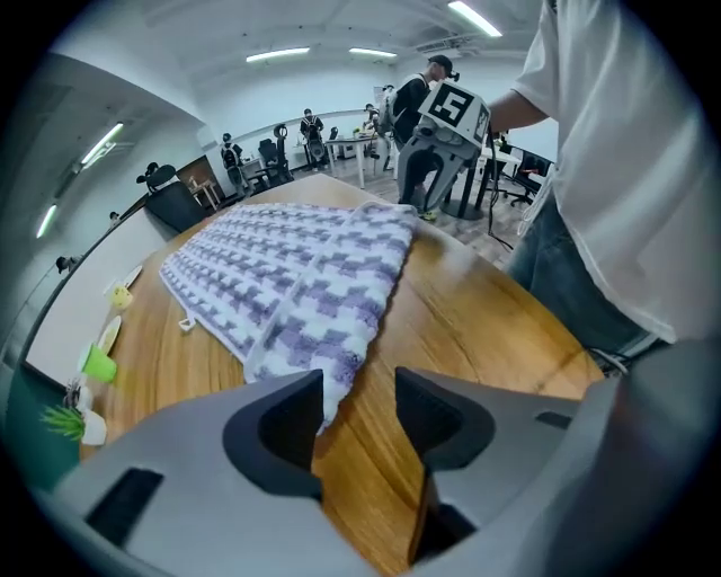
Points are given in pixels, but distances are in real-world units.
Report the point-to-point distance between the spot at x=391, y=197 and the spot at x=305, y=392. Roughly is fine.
2799 millimetres
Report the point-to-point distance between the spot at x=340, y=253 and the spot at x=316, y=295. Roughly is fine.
85 millimetres
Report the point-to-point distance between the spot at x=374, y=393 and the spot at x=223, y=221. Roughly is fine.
604 millimetres
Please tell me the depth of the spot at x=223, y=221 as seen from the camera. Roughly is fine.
425 millimetres
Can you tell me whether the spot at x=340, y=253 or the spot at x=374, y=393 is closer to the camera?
the spot at x=374, y=393
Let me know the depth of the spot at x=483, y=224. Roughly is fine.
1737 millimetres
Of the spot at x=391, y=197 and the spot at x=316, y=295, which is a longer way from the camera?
the spot at x=391, y=197
